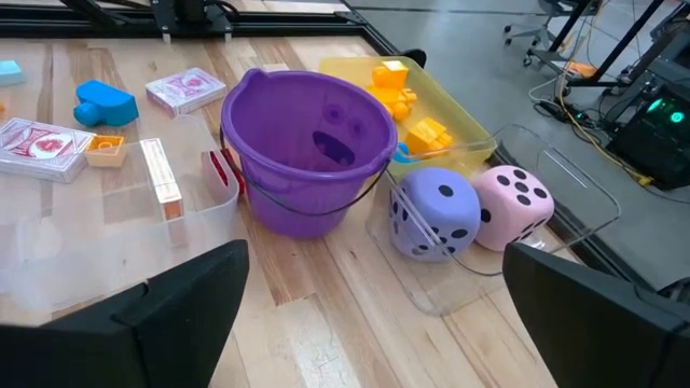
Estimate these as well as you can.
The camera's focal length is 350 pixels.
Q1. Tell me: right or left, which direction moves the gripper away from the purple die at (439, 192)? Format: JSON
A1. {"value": "left"}

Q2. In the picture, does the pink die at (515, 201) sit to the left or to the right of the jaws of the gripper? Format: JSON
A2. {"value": "right"}

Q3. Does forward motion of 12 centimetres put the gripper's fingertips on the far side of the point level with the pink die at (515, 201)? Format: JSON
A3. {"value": false}

